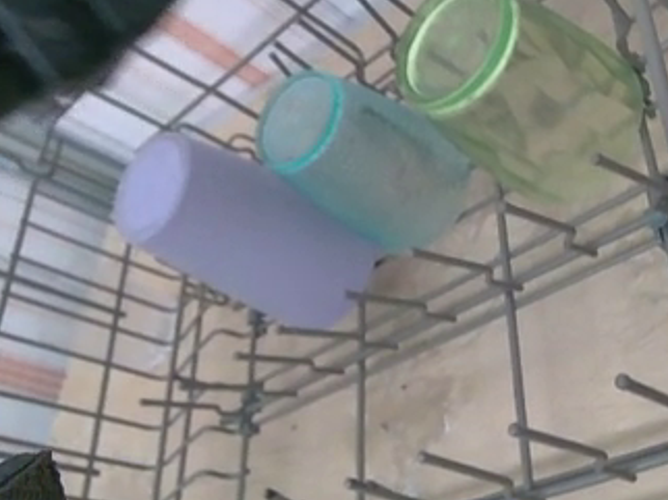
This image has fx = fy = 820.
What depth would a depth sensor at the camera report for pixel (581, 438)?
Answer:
roughly 373 mm
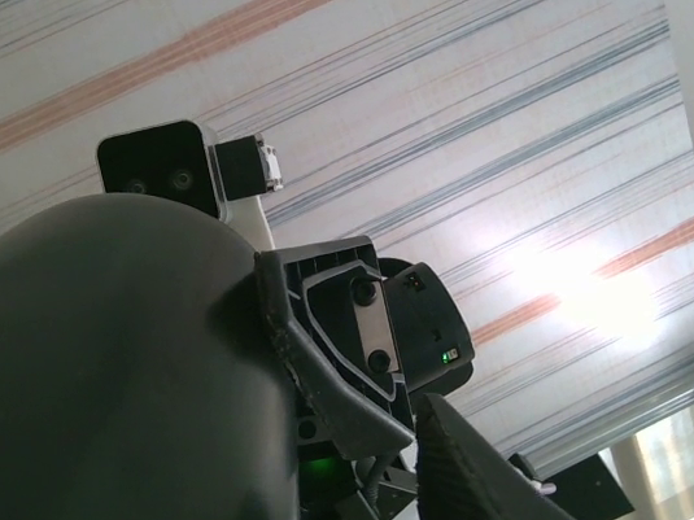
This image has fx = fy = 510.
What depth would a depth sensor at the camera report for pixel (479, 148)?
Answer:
roughly 686 mm
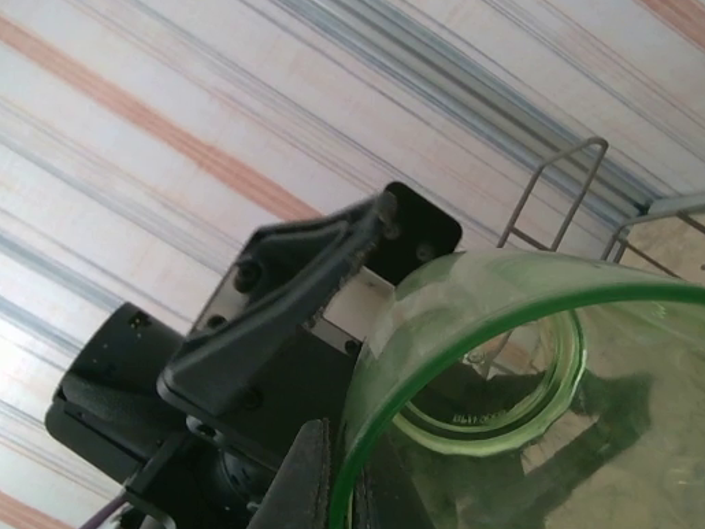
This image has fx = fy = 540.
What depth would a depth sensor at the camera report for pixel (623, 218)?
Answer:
roughly 737 mm
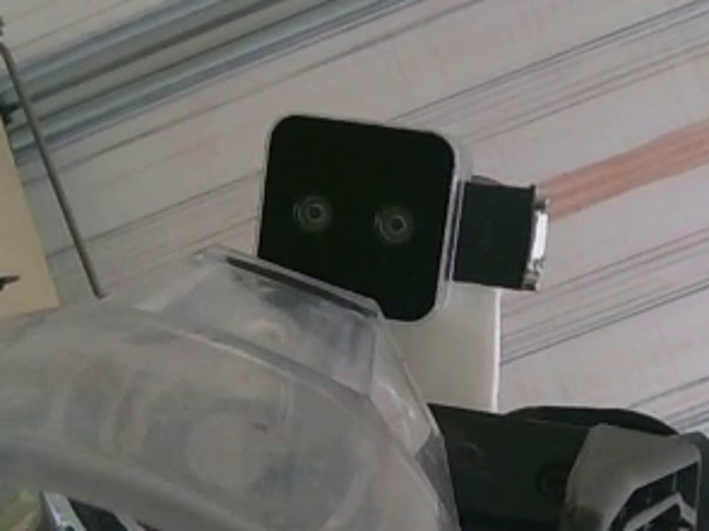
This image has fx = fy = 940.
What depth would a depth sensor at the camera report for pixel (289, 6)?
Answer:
roughly 866 mm
